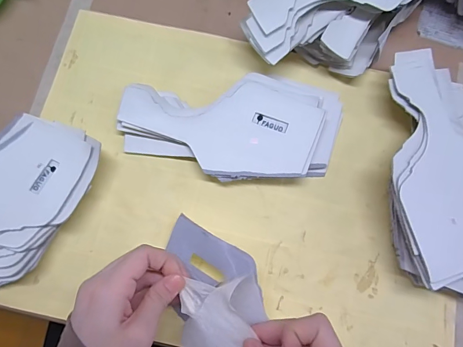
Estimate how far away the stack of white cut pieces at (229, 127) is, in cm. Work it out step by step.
Endpoints: (117, 128), (341, 117)
Real span ≈ 22.6 cm
Span in the image = sqrt((341 - 117)^2 + (128 - 117)^2) = 224 px
Focal length ≈ 340 px
Distance = focal length * real span / span in the image = 340 * 22.6 / 224 = 34.3 cm
